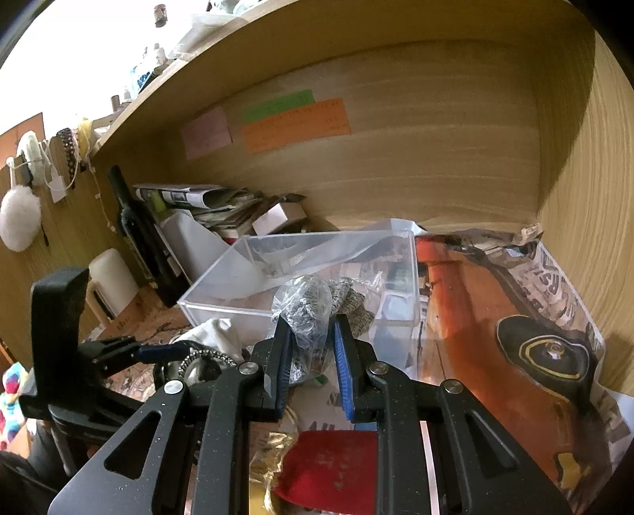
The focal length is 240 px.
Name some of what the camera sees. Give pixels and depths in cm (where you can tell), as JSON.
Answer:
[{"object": "wooden back wall", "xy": [396, 159], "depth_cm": 34.3}, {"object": "white mug", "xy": [111, 277], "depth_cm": 35.3}, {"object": "dark bottle", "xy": [135, 234], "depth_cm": 35.1}, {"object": "clear plastic box", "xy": [222, 285]}]

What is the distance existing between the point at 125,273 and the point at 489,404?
1.915 ft

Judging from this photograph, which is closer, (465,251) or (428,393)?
(428,393)

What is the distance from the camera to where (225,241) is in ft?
1.43

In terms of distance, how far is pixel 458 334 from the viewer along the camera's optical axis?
0.22 metres

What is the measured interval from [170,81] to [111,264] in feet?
1.15

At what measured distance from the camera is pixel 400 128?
1.027ft

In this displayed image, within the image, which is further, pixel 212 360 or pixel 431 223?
pixel 431 223

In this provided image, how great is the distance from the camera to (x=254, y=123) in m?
0.40

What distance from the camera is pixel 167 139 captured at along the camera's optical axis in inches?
19.01

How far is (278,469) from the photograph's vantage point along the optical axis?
4.75 inches

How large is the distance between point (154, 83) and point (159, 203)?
0.26 meters

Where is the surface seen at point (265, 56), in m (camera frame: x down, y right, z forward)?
(-0.253, -0.055, 0.217)

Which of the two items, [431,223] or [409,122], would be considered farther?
[431,223]

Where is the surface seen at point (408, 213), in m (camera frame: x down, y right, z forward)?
(-0.082, 0.165, 0.385)

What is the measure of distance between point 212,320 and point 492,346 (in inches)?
11.60

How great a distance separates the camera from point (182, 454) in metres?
0.05

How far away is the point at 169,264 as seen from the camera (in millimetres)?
397
